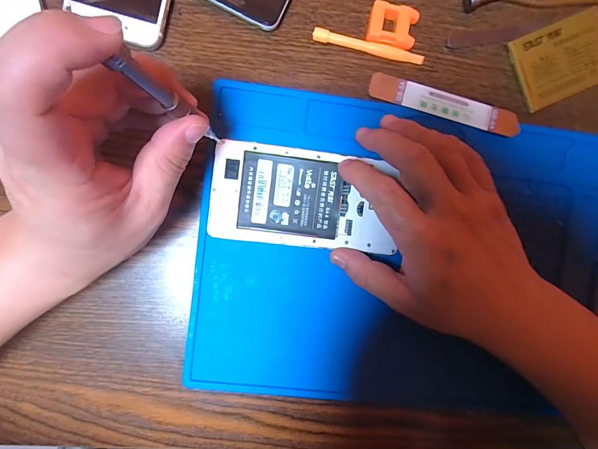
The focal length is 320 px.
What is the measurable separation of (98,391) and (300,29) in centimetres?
30.9

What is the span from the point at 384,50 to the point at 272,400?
277 mm

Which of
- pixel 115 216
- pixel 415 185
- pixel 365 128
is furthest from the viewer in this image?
pixel 365 128

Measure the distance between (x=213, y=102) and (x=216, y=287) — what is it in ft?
0.44

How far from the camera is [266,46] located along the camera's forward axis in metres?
0.24

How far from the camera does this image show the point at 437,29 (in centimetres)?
24.1

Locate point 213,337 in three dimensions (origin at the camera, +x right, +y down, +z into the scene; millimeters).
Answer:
(-65, 86, 239)

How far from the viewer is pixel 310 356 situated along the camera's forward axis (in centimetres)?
24.7

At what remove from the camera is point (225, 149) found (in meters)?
0.23

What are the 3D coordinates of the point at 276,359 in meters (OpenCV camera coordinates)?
(-0.018, 0.106, 0.243)

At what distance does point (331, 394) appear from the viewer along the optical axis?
0.25 meters

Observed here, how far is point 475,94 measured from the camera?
0.801 ft

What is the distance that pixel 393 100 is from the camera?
240 millimetres

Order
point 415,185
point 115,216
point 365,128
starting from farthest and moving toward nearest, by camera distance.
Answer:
point 365,128 → point 415,185 → point 115,216

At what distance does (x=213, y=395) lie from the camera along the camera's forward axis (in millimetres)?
241

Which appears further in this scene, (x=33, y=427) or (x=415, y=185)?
(x=33, y=427)

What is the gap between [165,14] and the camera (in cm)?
22.8

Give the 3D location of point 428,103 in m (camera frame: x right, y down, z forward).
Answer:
(0.098, -0.090, 0.239)

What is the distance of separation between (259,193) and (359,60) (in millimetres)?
125

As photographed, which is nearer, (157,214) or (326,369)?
(157,214)

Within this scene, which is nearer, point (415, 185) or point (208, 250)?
point (415, 185)

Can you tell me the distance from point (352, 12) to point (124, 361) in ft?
1.02

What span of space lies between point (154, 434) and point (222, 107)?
0.826ft
